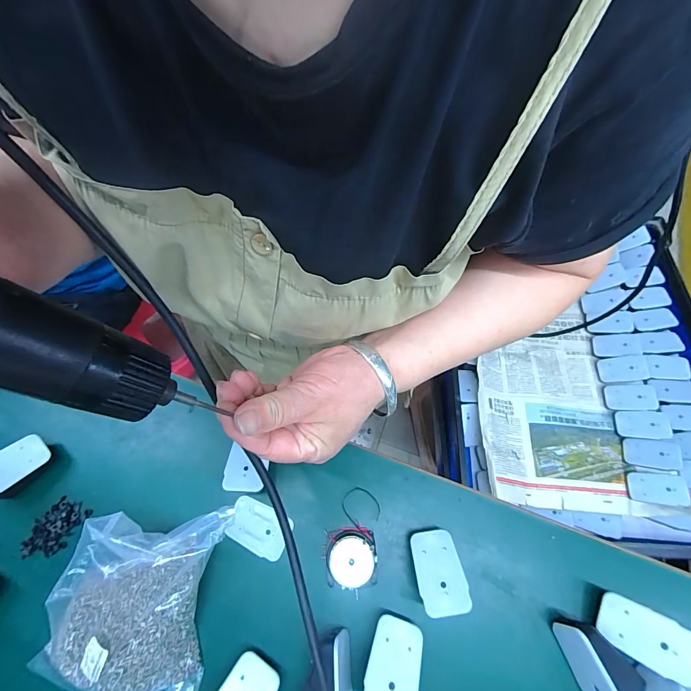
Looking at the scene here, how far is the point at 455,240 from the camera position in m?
0.166

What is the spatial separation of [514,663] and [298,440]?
325 millimetres

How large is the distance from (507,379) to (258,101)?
0.598 meters

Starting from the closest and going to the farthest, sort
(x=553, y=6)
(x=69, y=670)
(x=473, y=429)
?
(x=553, y=6), (x=69, y=670), (x=473, y=429)

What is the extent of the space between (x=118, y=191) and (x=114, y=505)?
0.372 meters

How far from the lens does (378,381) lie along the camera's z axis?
0.235m

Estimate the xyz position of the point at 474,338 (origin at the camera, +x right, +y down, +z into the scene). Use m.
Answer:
(0.095, -0.005, 0.261)

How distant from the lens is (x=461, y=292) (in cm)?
26.7

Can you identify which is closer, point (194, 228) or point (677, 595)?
point (194, 228)

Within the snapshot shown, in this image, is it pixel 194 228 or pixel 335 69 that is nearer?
pixel 335 69

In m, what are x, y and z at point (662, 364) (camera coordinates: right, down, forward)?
(0.557, 0.033, 0.624)

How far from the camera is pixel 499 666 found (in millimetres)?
333

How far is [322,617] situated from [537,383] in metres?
0.489

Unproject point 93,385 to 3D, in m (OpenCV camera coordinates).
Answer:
(-0.094, 0.015, 0.133)

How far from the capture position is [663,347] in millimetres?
626

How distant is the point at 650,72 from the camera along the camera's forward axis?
13.0 cm

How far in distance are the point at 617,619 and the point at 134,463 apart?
0.524 m

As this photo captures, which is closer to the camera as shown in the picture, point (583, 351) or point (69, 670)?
point (69, 670)

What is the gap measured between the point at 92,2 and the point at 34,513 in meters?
0.484

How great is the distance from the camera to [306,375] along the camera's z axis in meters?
0.224

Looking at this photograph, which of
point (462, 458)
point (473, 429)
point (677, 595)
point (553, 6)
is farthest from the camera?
point (473, 429)

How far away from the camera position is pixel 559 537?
1.242 feet

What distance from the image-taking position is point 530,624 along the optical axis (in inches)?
13.64
